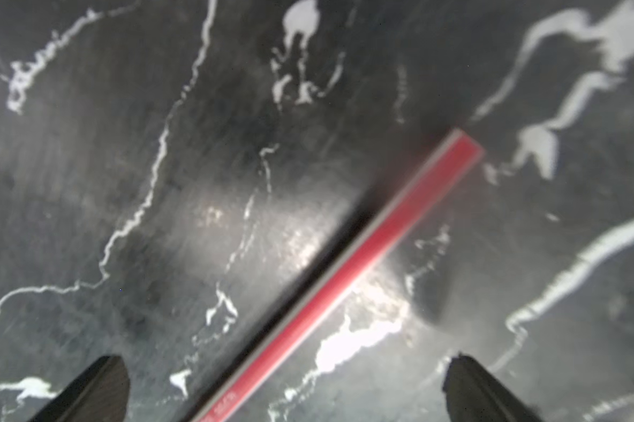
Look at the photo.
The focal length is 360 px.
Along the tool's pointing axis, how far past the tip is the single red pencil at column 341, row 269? Approximately 0.01 metres.
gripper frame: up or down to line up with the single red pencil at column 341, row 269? Up.
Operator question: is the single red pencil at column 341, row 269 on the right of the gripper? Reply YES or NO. YES.
